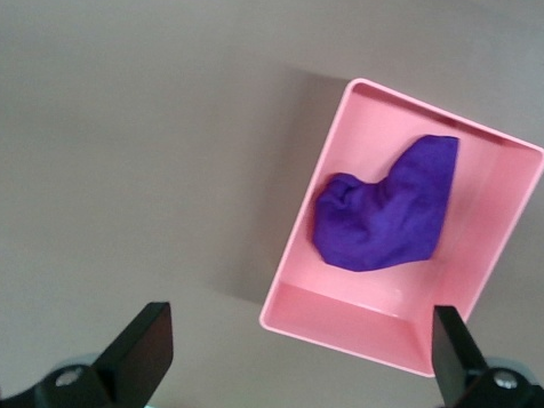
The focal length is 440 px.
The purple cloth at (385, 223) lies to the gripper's right.
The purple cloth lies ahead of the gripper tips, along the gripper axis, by 411 mm.
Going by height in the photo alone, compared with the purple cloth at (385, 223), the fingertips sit lower.
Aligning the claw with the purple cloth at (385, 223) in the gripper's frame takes 79 mm to the right and 80 mm down.
